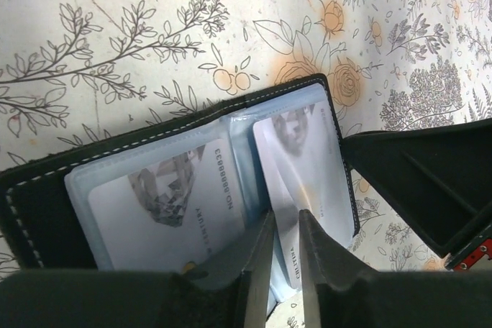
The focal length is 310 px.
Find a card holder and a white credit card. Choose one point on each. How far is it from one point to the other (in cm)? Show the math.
Card holder: at (32, 212), depth ≈ 8.6 cm
White credit card: at (165, 210), depth ≈ 11.1 cm
Offset across the image ≈ 2.8 cm
Depth offset = 11.1 - 8.6 = 2.5 cm
Distance = sqrt(offset across the image^2 + depth offset^2) = sqrt(2.8^2 + 2.5^2) = 3.8 cm
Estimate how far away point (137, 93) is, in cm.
11.4
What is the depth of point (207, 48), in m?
0.131
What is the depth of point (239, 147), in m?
0.132
